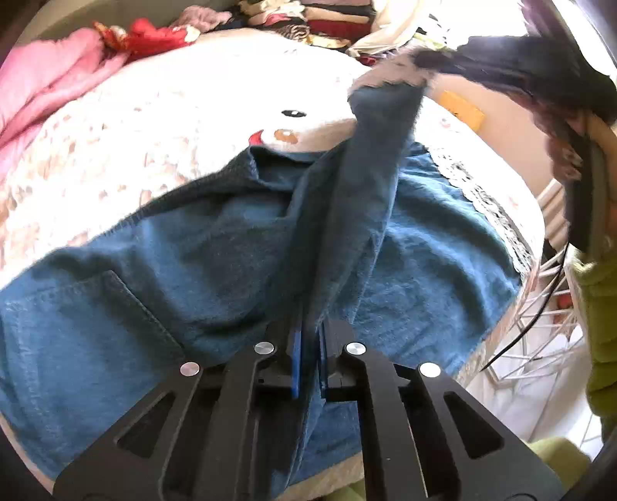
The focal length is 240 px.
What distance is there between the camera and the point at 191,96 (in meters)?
0.263

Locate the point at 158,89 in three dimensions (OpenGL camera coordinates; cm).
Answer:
(-25.7, 27.0, -28.3)

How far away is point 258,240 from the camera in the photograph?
126mm

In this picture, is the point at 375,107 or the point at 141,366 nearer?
the point at 141,366

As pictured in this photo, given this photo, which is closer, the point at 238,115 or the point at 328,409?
the point at 328,409

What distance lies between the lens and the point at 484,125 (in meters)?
1.090

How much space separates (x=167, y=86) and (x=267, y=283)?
403 millimetres

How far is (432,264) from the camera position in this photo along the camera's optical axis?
154mm

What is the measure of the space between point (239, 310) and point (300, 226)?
57 millimetres

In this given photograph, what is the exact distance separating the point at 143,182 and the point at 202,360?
0.511 ft

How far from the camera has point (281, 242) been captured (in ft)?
0.420

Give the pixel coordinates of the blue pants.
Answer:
(193, 247)

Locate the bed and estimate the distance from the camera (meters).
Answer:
(162, 127), 0.211 meters

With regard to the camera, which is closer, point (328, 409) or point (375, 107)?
point (328, 409)

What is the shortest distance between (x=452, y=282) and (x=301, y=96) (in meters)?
0.310

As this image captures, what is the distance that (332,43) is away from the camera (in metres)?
1.222

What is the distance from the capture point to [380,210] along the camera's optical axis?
134 mm

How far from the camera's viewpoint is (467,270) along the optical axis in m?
0.151

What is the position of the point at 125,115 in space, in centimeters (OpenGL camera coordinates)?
(-25.6, 18.4, -22.0)
